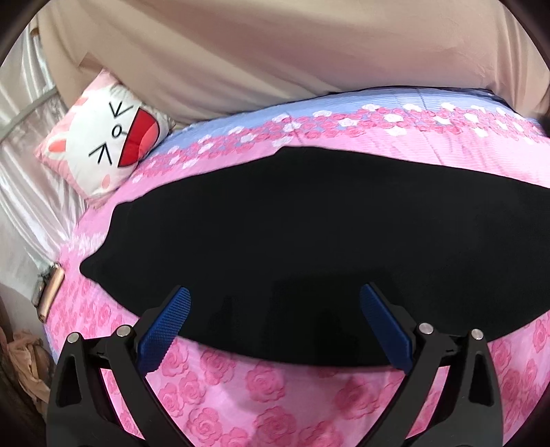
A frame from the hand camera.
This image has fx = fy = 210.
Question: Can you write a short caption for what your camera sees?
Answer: A black cloth lies spread out on a bed with a pink floral sheet.

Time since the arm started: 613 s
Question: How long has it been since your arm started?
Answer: It has been 613 s since the arm started.

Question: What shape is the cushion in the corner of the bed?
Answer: Roughly square with rounded corners

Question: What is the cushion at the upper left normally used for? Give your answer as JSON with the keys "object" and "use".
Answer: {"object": "cushion", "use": "resting or supporting the head or back"}

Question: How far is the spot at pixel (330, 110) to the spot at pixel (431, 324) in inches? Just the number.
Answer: 16.0

